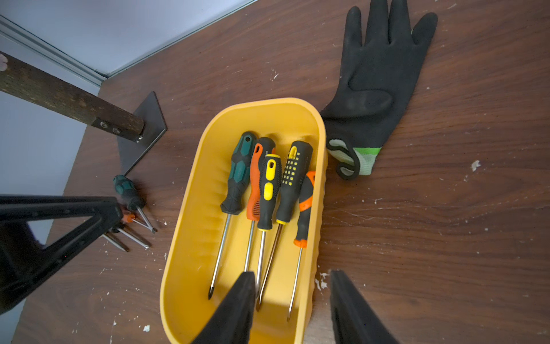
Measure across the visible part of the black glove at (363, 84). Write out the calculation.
True span ≈ 8.5 cm
Opposite edges: (340, 76), (408, 101)
Span in pixels = √((408 - 340)² + (101 - 76)²) = 72 px
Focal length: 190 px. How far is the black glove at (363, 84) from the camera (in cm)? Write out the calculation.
Distance from the camera = focal length · true span / span in pixels = 190 · 8.5 / 72 = 22.4 cm
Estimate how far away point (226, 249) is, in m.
0.27
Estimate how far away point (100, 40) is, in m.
0.54
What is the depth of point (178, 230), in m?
0.23
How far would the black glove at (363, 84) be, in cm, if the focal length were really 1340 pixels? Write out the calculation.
Distance from the camera = focal length · true span / span in pixels = 1340 · 8.5 / 72 = 158.2 cm
